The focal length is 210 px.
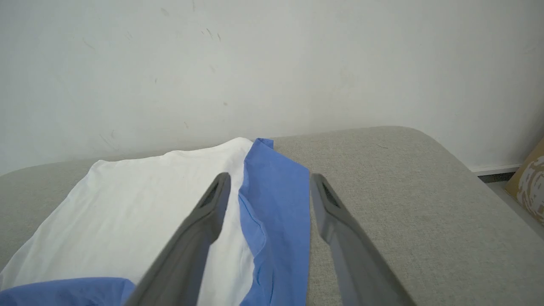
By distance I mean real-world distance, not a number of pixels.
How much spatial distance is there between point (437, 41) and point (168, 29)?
59.6 centimetres

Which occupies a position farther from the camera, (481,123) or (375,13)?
(481,123)

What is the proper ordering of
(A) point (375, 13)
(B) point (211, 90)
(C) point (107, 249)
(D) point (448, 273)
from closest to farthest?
(D) point (448, 273), (C) point (107, 249), (A) point (375, 13), (B) point (211, 90)

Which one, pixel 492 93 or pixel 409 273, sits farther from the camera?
pixel 492 93

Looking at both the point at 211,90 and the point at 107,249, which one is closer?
the point at 107,249

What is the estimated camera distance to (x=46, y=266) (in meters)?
0.256

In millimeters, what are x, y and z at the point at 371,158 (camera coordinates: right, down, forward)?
(178, 10, 371)

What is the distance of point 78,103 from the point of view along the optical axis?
0.546 metres

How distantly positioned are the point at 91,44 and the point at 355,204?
0.634 metres

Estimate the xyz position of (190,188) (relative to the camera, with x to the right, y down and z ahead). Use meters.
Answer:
(-0.132, 0.058, 0.345)

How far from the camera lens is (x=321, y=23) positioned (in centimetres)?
43.8

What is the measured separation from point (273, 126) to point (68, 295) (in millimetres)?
499

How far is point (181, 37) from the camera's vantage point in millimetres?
452

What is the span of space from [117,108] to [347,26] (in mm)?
607

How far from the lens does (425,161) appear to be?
1.171 feet

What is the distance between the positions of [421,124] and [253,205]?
1.884ft

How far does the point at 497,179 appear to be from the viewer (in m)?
0.709

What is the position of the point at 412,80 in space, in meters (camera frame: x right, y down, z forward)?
(0.352, -0.180, 0.514)

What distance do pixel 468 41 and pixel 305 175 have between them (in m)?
0.508

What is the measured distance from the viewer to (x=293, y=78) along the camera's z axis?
510 mm

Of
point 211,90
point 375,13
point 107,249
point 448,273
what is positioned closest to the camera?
point 448,273

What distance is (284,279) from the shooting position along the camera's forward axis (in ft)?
0.697

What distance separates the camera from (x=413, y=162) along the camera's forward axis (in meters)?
0.356
